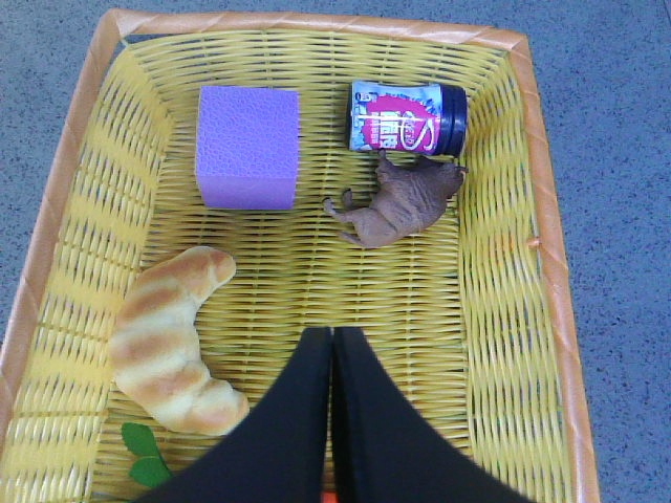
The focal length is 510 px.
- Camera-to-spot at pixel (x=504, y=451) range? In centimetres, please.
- 29 centimetres
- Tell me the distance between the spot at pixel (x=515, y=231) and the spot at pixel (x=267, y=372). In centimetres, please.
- 18 centimetres
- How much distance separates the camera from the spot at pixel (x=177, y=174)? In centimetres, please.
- 36 centimetres
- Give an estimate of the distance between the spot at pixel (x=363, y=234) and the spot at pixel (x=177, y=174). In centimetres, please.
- 14 centimetres
